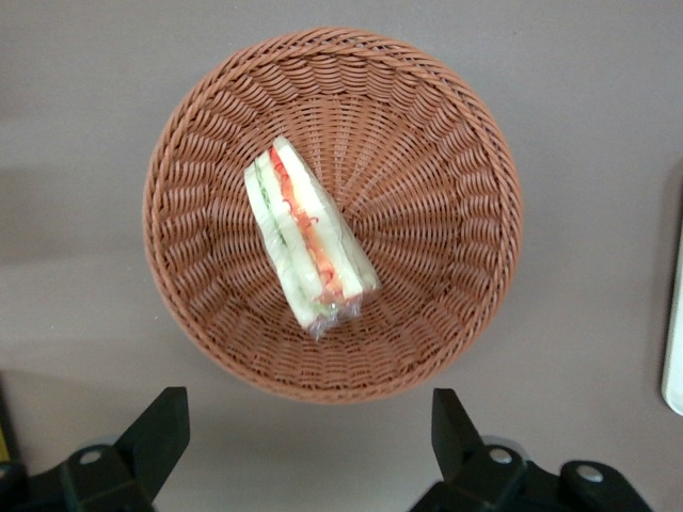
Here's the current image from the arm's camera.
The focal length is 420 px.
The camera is 0.370 m above the table.
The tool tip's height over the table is 0.226 m.
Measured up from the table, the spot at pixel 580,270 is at 0.000 m.
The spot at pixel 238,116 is 0.024 m above the table.
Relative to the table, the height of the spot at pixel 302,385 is 0.049 m.
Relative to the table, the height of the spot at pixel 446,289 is 0.019 m.
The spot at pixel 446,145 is 0.023 m above the table.
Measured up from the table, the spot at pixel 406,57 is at 0.057 m.
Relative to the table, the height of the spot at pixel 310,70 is 0.036 m.
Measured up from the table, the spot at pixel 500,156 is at 0.057 m.
